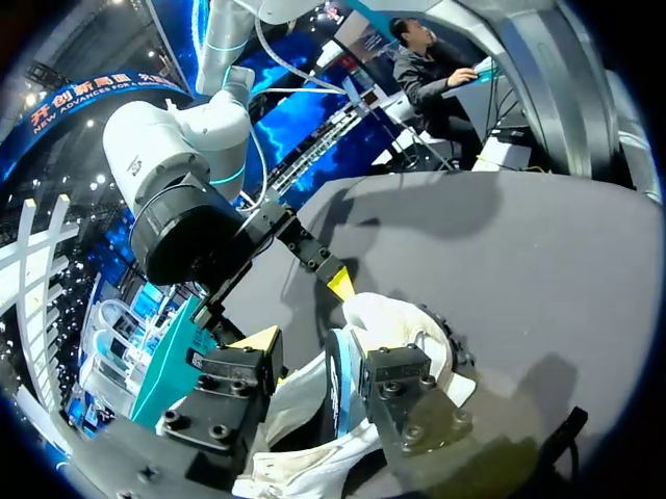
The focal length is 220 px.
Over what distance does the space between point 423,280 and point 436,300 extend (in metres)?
0.036

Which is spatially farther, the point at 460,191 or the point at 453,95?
the point at 453,95

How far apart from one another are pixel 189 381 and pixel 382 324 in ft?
1.340

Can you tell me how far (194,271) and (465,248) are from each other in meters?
0.268

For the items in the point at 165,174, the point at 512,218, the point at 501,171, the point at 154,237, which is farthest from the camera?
the point at 501,171

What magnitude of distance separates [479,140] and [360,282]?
118.4 centimetres

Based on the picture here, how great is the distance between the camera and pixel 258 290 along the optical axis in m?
0.605

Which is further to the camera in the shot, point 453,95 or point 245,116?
point 453,95

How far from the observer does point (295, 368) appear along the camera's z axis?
11.12 inches

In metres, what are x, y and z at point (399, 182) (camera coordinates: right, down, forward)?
(0.156, -0.141, 0.435)

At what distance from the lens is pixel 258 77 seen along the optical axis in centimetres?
171.8

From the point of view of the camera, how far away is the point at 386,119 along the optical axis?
2.092 metres

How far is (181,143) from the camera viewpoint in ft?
0.535

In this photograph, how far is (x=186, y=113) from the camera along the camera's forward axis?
21.4cm

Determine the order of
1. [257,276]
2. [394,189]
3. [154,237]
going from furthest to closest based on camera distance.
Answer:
[257,276] → [394,189] → [154,237]

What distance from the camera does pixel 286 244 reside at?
0.557 feet

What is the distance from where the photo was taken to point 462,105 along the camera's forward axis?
0.731 m

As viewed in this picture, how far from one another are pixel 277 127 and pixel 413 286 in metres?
2.175

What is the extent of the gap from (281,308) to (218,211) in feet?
1.126

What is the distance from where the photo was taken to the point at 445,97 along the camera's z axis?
0.756 meters

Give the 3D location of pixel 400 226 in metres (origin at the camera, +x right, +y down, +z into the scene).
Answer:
(0.120, -0.036, 0.340)

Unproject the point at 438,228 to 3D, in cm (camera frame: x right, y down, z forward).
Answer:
(15.3, -2.8, 27.0)

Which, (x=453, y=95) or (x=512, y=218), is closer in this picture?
(x=512, y=218)
